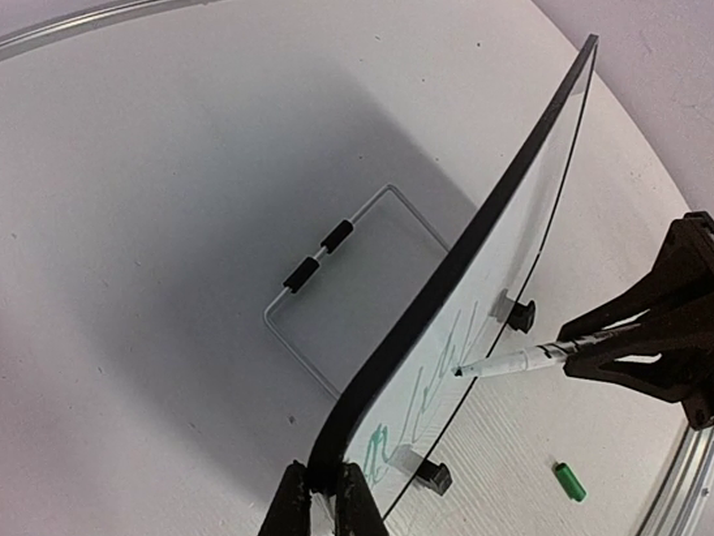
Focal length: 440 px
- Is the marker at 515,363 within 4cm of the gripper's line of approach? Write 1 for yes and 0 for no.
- 0
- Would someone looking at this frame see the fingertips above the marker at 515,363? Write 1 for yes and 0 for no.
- 0
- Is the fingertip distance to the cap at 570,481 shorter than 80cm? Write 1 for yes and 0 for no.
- 1
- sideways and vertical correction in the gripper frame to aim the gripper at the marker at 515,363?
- 8.1cm right, then 3.2cm down
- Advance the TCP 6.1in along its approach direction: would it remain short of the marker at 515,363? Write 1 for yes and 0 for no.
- 0
